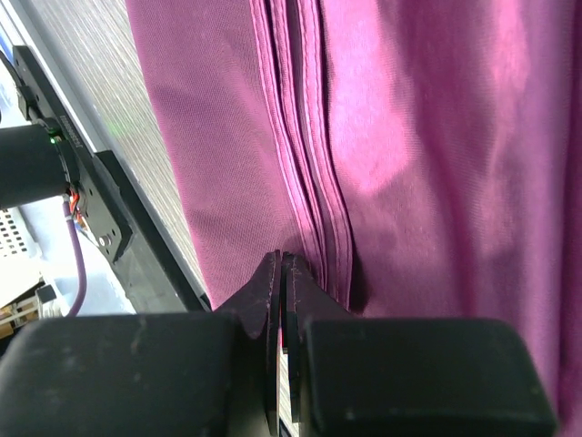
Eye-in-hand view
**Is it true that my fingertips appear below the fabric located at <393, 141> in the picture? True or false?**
True

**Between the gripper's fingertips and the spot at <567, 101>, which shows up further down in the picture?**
The gripper's fingertips

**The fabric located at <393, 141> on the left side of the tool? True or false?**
False

